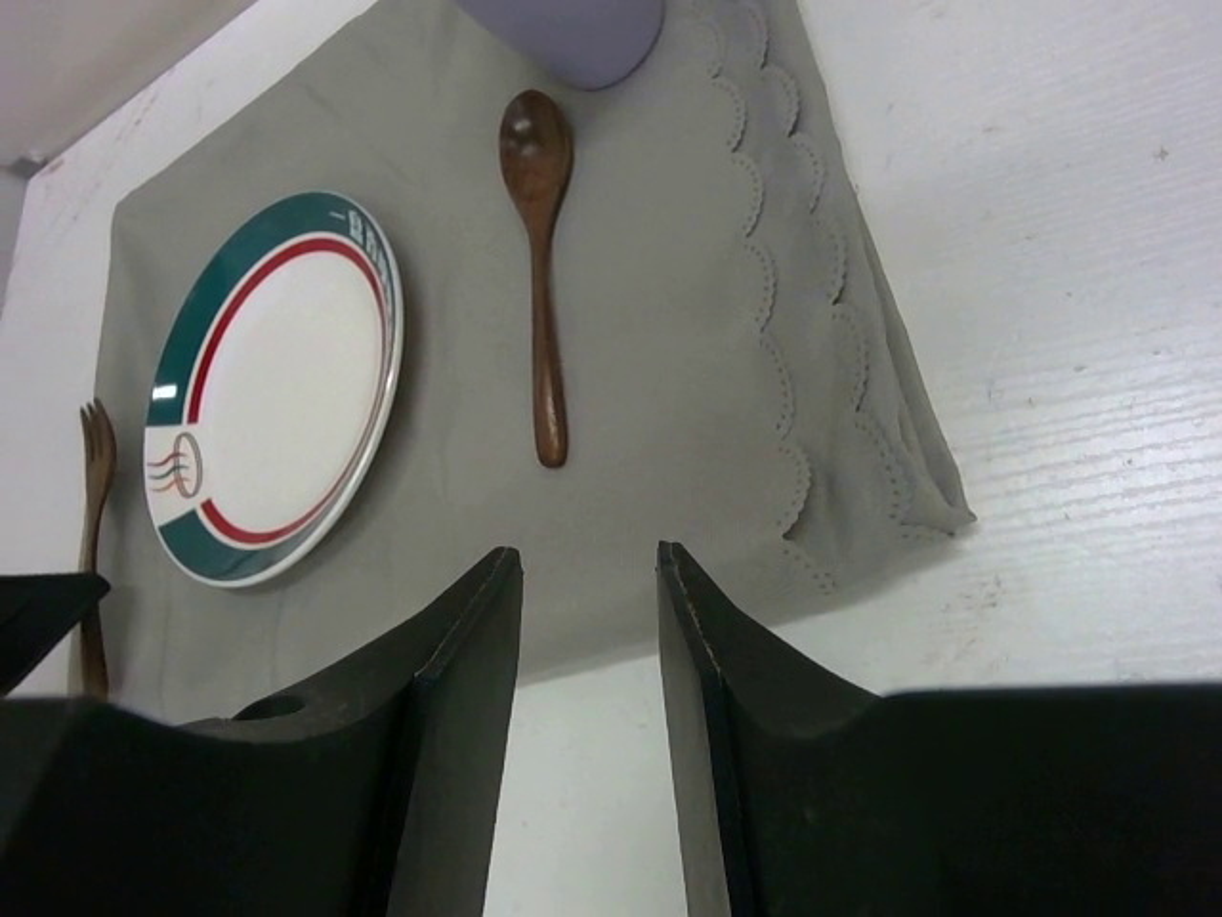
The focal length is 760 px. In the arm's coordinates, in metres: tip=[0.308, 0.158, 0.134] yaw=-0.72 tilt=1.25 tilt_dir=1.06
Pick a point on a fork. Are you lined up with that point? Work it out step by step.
Fork: at (92, 516)
Going straight down, the gripper lands at: (780, 612)
Error right in the picture ~ -0.413 m
Error up in the picture ~ 0.086 m
Picture right, in the arm's axes = (cos(yaw), sin(yaw)) = (cos(-0.72), sin(-0.72)) = (0.752, -0.659)
Picture up, in the arm's axes = (-sin(yaw), cos(yaw)) = (0.659, 0.752)
Move = error right * picture right + error up * picture up = -0.413 * (0.752, -0.659) + 0.086 * (0.659, 0.752) = (-0.254, 0.337) m
New position = tip + move = (0.308, 0.158) + (-0.254, 0.337) = (0.054, 0.495) m
Length of the move = sqrt((-0.254)**2 + 0.337**2) = 0.422 m
Lined up (within 0.02 m)? 0.422 >= 0.02, so no
